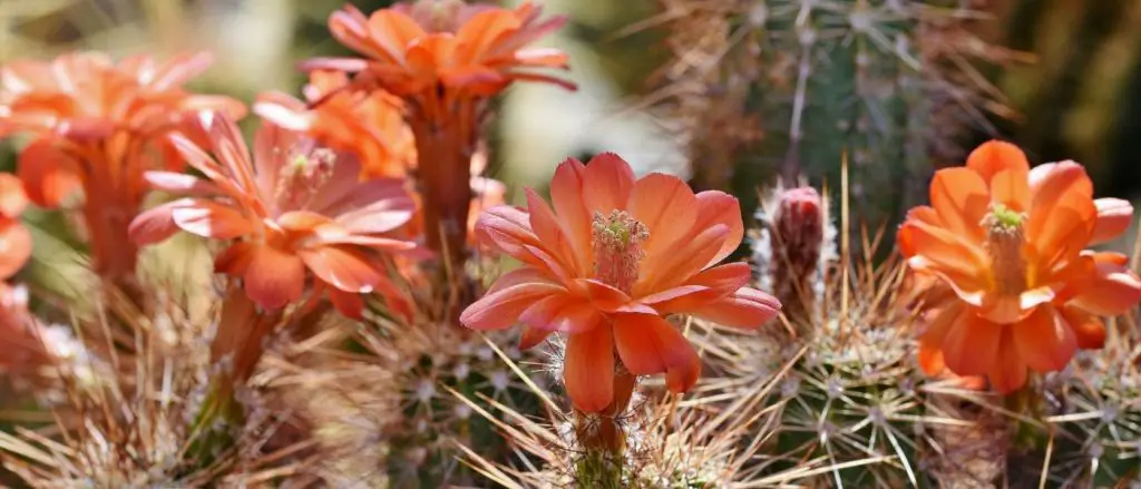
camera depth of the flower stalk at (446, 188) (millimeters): 390
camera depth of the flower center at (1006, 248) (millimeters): 345
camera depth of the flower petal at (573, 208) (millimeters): 316
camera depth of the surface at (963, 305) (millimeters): 348
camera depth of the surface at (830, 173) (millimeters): 432
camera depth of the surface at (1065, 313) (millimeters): 349
